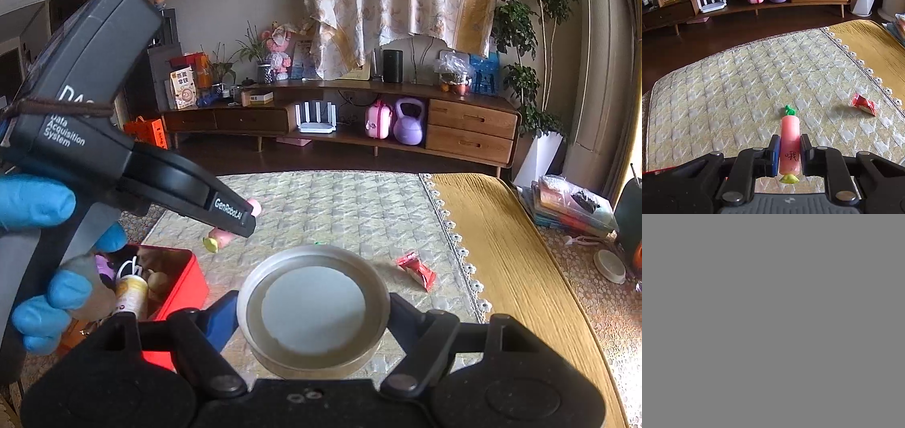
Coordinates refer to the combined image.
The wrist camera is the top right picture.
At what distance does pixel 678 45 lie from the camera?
59.52 inches

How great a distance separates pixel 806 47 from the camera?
19.06 inches

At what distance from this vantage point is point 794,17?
5.101 feet

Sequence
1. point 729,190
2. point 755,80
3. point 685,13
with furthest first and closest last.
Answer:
point 685,13
point 755,80
point 729,190

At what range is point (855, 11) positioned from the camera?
147.8 centimetres

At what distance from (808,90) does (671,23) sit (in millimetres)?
1648

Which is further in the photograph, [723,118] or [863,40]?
[863,40]

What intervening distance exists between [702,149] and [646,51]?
1749 millimetres

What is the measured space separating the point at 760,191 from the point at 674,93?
296 millimetres

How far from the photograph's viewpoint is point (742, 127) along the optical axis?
35.3cm

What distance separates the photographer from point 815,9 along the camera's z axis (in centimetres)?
160.0

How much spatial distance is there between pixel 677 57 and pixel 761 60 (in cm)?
121.2

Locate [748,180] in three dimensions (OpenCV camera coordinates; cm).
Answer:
(-1.0, 2.9, 7.4)

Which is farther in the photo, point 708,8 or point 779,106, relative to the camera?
point 708,8

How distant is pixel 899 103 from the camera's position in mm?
341

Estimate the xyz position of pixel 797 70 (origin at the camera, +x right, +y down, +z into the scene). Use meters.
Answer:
(0.053, -0.081, 0.430)

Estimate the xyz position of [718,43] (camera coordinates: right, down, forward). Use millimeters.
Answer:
(-444, -495, 1435)

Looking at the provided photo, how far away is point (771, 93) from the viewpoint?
15.57 inches

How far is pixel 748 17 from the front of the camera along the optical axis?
1.64 metres

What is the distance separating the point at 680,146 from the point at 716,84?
164 mm

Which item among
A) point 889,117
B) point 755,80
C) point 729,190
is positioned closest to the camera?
point 729,190

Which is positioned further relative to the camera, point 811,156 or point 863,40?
point 863,40

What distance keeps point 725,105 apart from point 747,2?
4.692ft
